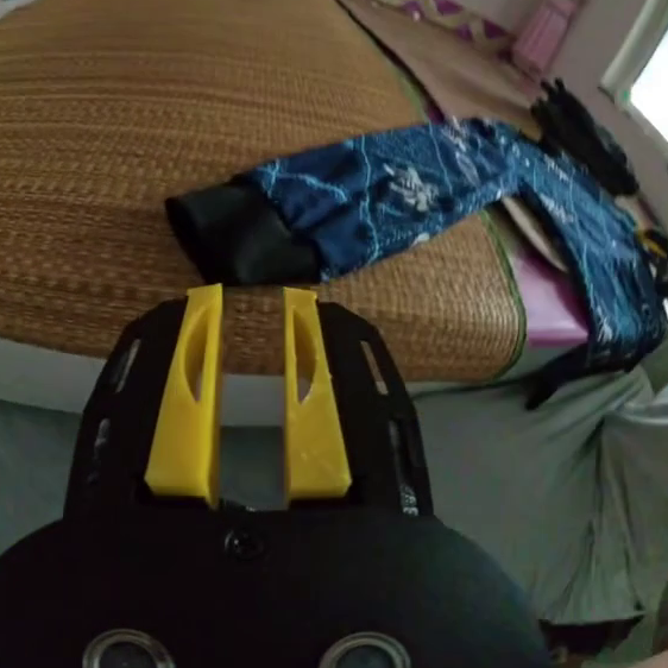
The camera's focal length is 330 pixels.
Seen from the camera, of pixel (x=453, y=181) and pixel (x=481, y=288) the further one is pixel (x=453, y=181).
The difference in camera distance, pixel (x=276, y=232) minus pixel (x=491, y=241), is -12.8 cm.
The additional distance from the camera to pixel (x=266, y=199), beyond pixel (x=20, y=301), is 8.6 cm.
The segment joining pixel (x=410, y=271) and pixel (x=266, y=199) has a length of 14.4 cm.
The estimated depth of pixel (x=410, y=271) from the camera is 30.2 cm.
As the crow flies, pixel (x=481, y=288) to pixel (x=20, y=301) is 41.2 cm.
